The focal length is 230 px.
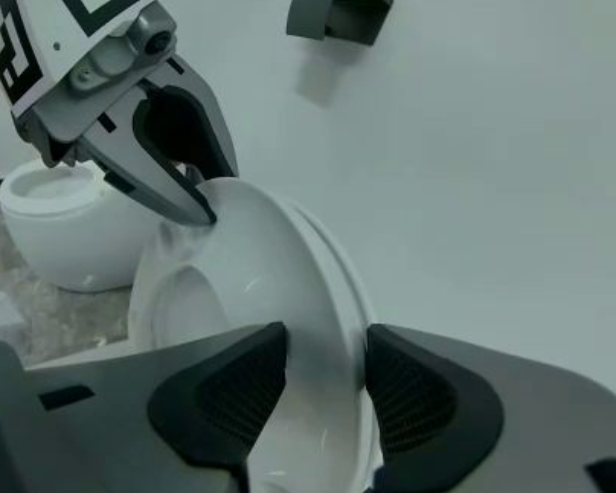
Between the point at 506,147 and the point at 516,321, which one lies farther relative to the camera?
the point at 516,321

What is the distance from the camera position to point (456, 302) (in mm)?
300

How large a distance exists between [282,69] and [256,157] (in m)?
0.262

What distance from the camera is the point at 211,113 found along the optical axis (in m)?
0.150

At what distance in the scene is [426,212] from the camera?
1.021 feet

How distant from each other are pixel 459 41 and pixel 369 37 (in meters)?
0.166

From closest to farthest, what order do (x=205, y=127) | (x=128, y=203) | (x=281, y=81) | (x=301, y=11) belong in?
1. (x=205, y=127)
2. (x=301, y=11)
3. (x=281, y=81)
4. (x=128, y=203)

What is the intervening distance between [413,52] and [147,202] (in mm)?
399

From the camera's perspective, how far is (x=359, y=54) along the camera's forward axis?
327 millimetres

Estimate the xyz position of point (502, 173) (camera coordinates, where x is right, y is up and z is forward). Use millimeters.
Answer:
(243, 85, 220)

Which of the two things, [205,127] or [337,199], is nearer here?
[205,127]

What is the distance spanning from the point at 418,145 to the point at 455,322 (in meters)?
0.276

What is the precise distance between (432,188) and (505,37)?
23.8 cm

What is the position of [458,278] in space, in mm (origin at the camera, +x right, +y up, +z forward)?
(214, -52, 293)

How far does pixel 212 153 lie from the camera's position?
0.157 metres

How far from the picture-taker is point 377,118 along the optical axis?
336mm

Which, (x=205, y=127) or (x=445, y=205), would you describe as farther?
(x=445, y=205)

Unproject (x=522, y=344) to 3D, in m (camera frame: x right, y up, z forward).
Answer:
(0.287, -0.146, 0.232)

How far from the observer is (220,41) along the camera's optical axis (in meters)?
0.771

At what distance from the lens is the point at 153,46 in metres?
0.091

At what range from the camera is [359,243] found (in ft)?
1.375

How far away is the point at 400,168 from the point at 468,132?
0.383 ft

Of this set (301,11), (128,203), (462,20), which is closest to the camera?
(462,20)
